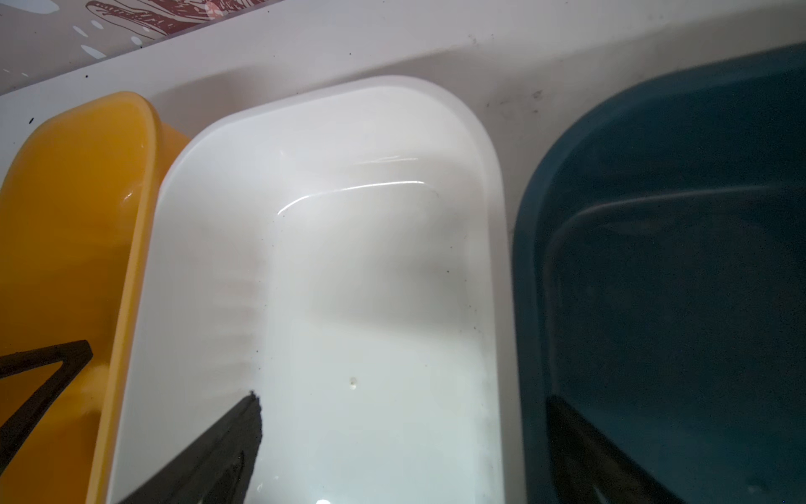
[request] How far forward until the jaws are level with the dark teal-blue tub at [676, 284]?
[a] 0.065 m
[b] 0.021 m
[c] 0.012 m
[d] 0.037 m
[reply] [d]
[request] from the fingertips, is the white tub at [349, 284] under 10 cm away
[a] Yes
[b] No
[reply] [a]
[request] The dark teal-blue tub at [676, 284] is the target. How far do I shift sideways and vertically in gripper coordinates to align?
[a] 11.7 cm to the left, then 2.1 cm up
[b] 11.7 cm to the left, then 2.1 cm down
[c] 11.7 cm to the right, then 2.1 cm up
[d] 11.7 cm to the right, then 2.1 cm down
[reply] [c]
